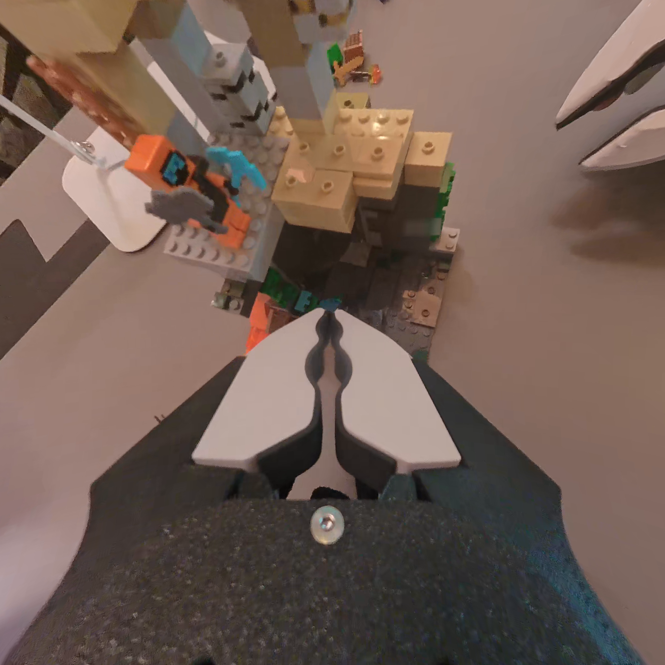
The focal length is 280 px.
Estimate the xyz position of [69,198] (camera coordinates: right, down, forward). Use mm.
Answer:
(-285, -145, 303)

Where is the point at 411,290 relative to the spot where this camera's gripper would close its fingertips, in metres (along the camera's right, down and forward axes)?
(0.056, -0.019, 0.048)

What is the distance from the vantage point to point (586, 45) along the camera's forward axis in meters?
0.198

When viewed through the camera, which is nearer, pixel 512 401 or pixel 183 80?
pixel 183 80

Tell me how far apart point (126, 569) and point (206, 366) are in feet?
0.639

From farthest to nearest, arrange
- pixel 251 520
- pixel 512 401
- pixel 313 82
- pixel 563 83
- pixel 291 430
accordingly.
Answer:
pixel 563 83, pixel 512 401, pixel 313 82, pixel 291 430, pixel 251 520

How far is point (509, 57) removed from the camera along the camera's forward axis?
0.693 ft

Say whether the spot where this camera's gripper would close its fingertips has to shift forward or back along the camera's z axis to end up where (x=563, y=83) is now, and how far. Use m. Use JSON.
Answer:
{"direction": "forward", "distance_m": 0.054}

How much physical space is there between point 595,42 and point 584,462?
28.4cm

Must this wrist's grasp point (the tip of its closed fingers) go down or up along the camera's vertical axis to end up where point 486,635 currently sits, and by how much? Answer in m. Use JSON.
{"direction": "down", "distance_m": 0.051}

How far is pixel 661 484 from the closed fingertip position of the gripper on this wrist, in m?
0.194

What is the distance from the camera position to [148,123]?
0.096 meters

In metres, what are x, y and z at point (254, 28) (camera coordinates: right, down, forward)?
(-0.024, -0.094, 0.086)

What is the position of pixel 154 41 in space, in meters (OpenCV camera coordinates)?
(-0.063, -0.104, 0.100)

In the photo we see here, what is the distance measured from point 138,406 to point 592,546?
31.6 cm

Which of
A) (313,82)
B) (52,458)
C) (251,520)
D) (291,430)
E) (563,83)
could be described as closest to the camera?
(251,520)

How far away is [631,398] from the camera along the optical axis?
15.5 cm

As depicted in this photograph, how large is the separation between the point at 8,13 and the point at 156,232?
0.211 m

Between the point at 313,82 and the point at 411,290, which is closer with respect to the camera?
the point at 313,82

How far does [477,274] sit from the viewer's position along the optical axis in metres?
0.188

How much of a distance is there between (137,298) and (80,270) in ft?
0.274

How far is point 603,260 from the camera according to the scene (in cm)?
17.1

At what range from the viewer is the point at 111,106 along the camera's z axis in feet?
0.292

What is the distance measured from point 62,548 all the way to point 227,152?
325 millimetres

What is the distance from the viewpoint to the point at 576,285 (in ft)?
0.566

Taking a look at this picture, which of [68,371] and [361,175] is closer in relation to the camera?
[361,175]

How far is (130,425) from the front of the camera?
231mm
